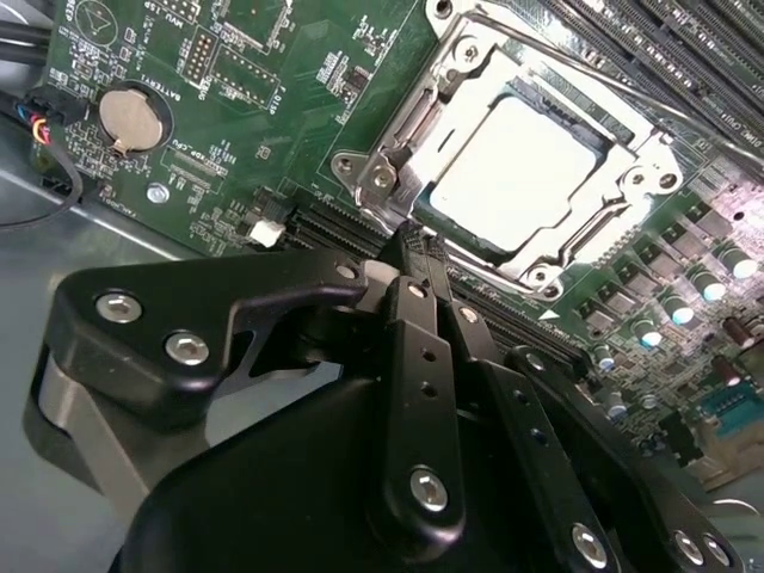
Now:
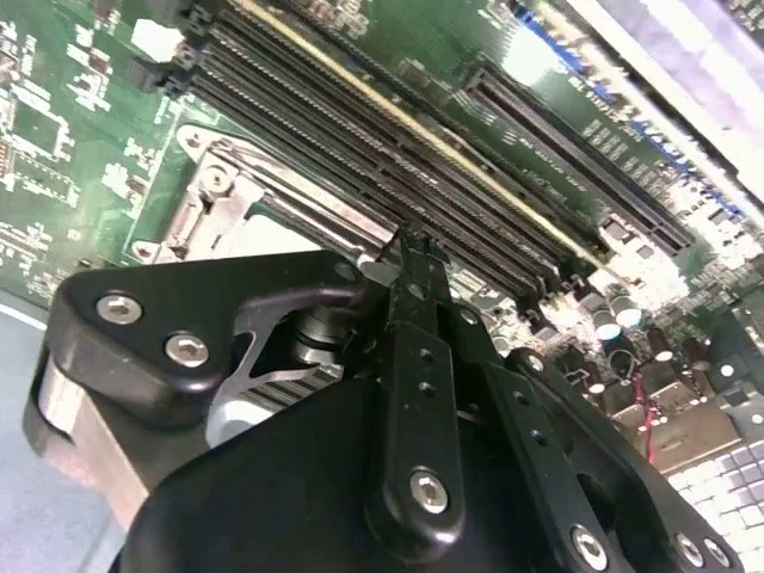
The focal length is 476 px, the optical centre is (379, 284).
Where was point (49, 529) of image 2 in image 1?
hidden
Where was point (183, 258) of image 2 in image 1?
[397, 167]
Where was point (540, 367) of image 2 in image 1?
on the gripper
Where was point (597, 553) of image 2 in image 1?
on the gripper
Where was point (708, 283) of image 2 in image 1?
out of view
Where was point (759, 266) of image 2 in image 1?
out of view
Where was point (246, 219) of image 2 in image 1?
[491, 106]
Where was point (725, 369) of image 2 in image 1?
out of view
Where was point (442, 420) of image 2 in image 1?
on the gripper
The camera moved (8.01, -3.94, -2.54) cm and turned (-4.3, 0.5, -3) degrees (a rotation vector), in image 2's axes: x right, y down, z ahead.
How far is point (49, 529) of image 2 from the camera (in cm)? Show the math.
In image 1: hidden, so can't triangulate
Estimated depth ≈ 16.6 cm
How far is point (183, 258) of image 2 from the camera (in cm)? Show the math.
In image 1: (397, 167)
Lens distortion: small
Without the rotation = (397, 167) rotated by (4.3, -0.5, 3) degrees = (400, 129)
Parallax in x = 400 - 183 = 217 px
Pixels from centre = 400 - 379 = 21 px
Depth = (focal length × move right - pixels from centre × move ahead) / parallax = (476 × 8.01 - 21 × (-2.54)) / 217 = (3812.76 - (-53.34)) / 217 = 3866.1 / 217 = 17.8 cm
